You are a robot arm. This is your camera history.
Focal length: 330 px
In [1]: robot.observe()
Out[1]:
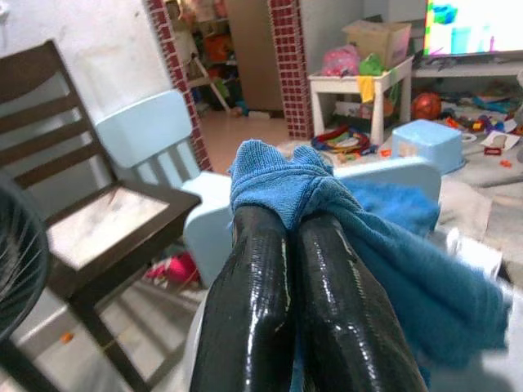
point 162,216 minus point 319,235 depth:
31.0 inches
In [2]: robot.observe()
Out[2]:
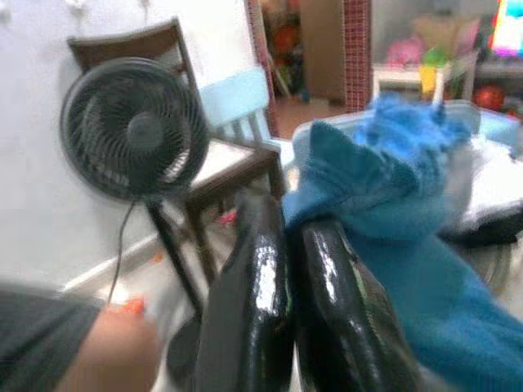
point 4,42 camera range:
37.0 inches
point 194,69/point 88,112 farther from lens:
point 194,69
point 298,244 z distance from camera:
2.9 inches
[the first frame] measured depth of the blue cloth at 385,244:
4.1 inches
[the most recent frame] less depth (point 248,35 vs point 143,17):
point 143,17
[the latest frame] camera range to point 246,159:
41.7 inches
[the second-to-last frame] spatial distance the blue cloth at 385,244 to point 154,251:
30.8 inches
